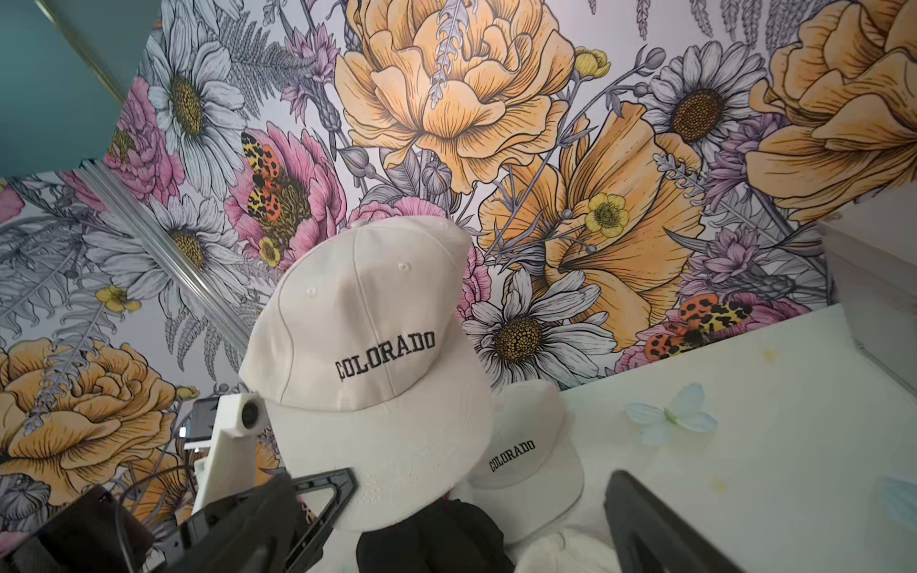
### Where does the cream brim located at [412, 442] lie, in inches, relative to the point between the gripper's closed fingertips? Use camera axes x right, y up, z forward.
[-1.1, -2.0, 5.7]

